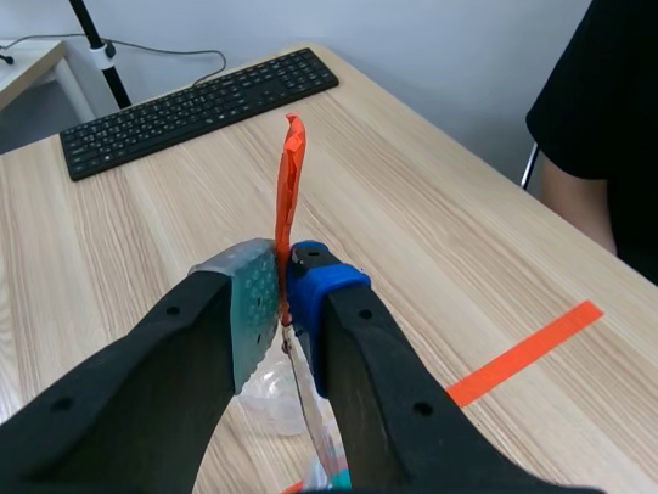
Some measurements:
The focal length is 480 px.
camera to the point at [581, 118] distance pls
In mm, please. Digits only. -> 539
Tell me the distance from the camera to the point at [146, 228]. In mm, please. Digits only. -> 586
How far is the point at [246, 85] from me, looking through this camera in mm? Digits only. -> 756
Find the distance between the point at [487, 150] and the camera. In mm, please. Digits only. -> 942
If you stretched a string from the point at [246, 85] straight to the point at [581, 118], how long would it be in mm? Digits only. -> 486
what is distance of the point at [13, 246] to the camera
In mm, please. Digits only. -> 588
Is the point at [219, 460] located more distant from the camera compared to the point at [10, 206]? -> nope
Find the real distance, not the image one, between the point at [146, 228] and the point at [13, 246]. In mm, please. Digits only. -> 170
